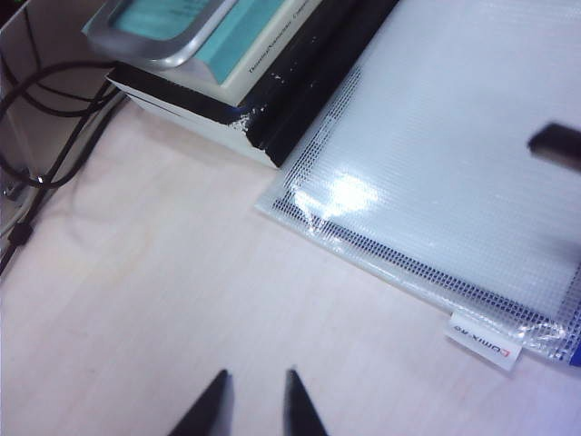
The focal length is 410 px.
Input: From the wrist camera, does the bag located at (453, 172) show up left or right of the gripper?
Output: right
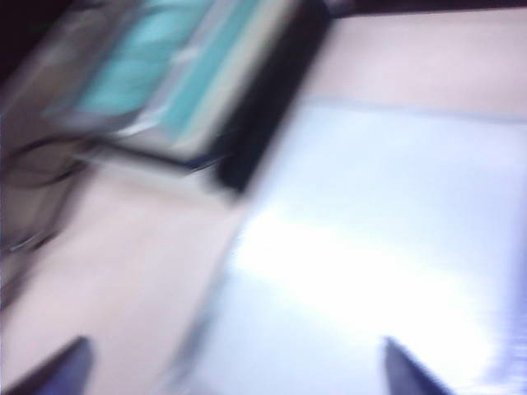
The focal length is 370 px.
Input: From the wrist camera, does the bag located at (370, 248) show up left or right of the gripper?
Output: right
